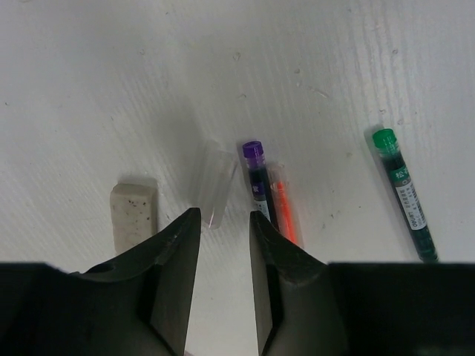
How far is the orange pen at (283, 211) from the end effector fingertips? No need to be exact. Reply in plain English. approx 3cm
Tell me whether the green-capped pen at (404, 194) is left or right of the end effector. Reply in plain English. Hmm, right.
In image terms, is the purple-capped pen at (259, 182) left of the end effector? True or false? false
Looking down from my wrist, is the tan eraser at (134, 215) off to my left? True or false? true
